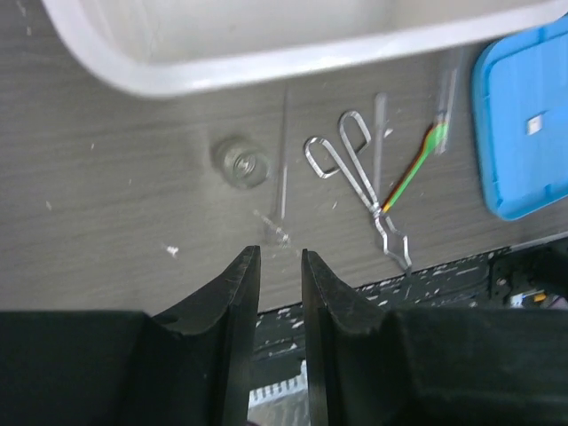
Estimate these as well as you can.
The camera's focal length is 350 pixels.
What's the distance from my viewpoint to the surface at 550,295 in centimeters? 56.2
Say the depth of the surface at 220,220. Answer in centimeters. 37.8
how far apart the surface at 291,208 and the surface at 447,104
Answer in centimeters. 23.4
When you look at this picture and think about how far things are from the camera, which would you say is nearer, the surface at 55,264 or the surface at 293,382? surface at 55,264
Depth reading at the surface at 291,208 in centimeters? 39.9
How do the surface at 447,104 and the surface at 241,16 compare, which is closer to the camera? surface at 241,16
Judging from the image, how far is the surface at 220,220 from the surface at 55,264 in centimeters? 16.7
